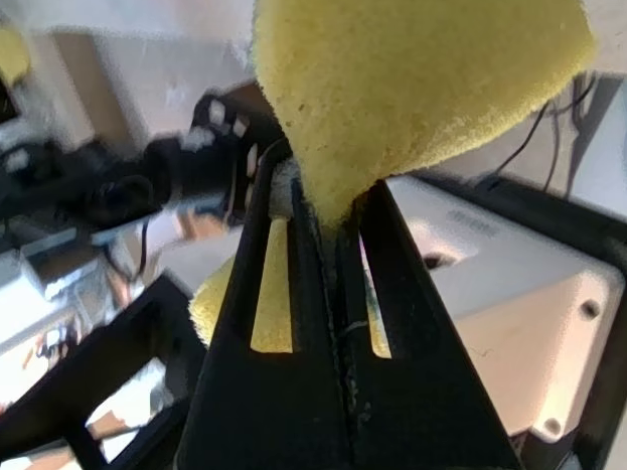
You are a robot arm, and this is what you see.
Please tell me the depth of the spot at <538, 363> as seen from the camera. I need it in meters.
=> 0.446
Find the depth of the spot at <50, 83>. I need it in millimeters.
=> 1239
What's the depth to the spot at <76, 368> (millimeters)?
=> 352
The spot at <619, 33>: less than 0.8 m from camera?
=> Yes
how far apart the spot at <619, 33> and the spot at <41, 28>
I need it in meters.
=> 1.008
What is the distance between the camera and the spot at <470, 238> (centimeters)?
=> 46.7
